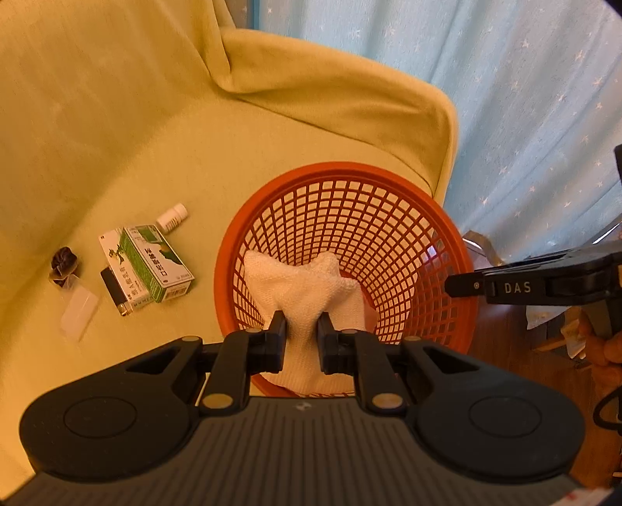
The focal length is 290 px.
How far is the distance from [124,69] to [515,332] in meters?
1.35

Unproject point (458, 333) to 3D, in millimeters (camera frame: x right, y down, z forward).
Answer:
(123, 66, 206)

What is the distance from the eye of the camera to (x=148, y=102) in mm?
440

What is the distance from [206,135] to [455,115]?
494 mm

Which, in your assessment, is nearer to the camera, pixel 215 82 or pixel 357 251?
pixel 357 251

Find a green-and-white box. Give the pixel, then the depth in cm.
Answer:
[150, 267], 32.0 cm

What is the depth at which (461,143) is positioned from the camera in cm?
66.4

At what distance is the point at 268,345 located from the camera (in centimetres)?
10.4

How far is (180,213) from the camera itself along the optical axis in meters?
0.41

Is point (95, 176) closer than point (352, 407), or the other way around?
point (352, 407)

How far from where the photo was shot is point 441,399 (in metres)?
0.06

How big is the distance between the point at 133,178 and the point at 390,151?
1.684 feet

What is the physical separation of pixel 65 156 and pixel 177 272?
26.0 centimetres

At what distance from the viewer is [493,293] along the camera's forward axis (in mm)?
152

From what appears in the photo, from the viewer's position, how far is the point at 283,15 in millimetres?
507

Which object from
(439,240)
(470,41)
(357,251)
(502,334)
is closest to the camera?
(439,240)

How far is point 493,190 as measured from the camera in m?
0.64

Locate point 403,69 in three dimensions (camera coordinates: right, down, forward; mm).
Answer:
(219, -403, 535)
